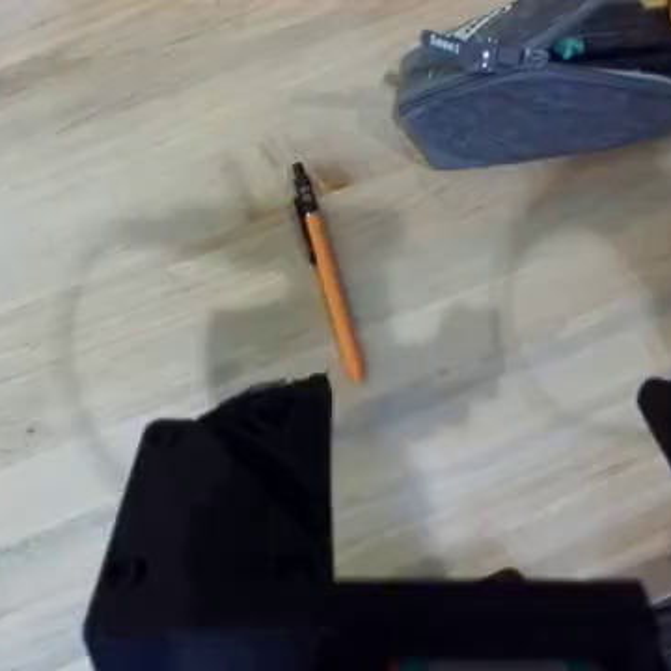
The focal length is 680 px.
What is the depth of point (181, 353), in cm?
43.9
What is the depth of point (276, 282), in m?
0.442
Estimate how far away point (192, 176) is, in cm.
43.0
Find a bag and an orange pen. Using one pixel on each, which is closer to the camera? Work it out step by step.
Bag: at (560, 77), depth ≈ 36.0 cm
Orange pen: at (321, 254), depth ≈ 43.6 cm
Compare the depths: 36.0 < 43.6
Answer: bag
